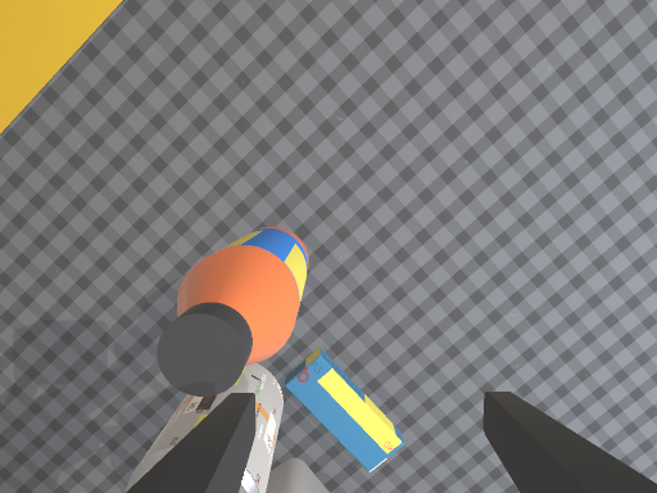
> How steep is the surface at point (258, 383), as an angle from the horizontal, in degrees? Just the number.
90
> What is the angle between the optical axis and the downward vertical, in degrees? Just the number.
9
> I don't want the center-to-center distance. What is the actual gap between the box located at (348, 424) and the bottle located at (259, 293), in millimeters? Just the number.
50
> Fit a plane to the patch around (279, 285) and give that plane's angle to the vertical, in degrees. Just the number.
25
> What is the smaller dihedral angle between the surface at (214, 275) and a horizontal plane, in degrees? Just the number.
65
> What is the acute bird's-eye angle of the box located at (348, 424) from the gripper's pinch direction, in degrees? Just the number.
49
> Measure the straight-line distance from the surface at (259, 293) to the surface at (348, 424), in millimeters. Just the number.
186
